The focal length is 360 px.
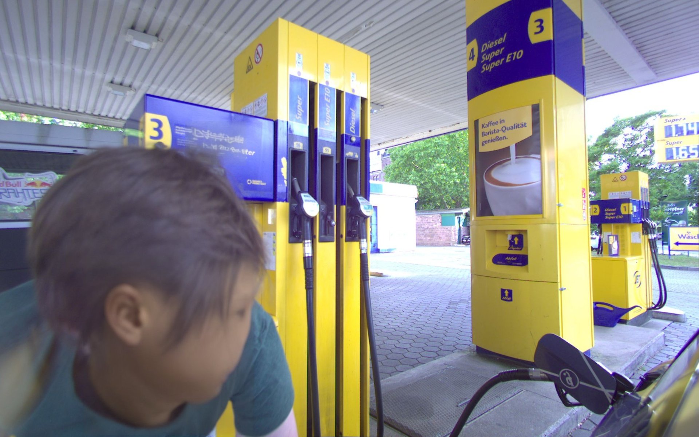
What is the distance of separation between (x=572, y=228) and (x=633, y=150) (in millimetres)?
25202

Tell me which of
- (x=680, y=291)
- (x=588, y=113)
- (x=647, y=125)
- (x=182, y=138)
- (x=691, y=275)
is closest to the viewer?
(x=182, y=138)

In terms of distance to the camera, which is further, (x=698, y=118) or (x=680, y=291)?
(x=698, y=118)

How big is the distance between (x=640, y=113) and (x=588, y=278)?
23.1 meters

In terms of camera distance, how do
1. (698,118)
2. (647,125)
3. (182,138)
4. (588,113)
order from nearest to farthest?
(182,138) → (588,113) → (698,118) → (647,125)

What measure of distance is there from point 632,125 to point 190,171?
2862 centimetres

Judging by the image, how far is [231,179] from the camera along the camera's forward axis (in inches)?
50.4

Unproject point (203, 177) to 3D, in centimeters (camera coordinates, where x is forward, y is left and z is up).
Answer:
(122, 48, 12)

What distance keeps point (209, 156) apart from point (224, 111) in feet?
0.56

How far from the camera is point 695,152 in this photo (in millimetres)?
16038

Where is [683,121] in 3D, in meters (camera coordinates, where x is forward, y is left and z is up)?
(16.28, -15.27, 4.01)

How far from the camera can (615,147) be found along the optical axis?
23.4 m

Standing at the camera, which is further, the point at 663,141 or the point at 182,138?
the point at 663,141

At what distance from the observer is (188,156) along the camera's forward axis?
3.97 ft

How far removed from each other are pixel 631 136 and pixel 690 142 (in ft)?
30.8

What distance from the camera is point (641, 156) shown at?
21785 millimetres

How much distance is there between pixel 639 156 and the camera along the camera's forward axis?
21.9 metres

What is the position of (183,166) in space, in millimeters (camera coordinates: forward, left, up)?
(1210, 540, 154)

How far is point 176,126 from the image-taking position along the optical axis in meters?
1.20

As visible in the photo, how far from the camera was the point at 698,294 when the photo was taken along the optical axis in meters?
8.87

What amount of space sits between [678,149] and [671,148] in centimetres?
25

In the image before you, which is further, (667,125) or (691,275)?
(667,125)

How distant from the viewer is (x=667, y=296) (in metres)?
8.39
